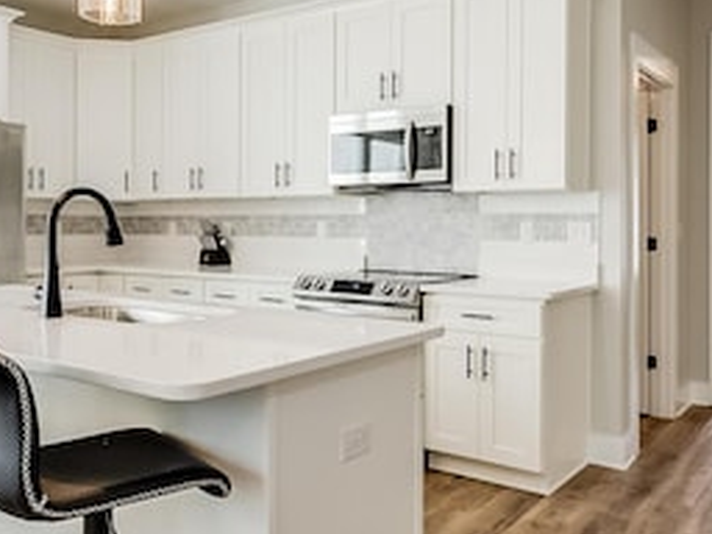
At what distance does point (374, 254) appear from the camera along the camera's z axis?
185 inches

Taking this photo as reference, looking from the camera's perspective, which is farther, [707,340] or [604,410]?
[707,340]

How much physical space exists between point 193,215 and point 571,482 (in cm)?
331

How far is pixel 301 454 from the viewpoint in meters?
1.81

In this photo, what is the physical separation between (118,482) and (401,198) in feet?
10.5

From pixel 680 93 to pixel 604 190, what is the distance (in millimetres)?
1488

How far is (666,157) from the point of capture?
4.77 meters

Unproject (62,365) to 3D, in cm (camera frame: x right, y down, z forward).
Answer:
(-61, 20, 164)

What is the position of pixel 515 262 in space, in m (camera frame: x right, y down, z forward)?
(0.85, -0.03, 4.15)

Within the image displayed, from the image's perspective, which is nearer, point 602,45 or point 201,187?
point 602,45

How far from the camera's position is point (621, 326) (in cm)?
386

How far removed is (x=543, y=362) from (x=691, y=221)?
2237 mm

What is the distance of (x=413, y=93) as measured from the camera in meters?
4.06

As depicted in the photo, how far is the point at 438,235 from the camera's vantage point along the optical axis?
441cm

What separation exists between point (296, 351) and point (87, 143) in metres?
4.31

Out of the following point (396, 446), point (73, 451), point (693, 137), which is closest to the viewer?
point (73, 451)

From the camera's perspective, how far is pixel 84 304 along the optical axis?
2.66 m

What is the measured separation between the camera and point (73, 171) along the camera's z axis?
5503mm

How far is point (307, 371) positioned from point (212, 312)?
837mm

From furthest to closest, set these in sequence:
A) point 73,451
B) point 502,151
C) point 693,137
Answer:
point 693,137, point 502,151, point 73,451

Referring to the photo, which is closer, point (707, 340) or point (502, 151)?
point (502, 151)

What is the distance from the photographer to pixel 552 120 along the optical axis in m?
3.64

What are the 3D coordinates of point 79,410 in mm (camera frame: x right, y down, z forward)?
(-758, 385, 2168)
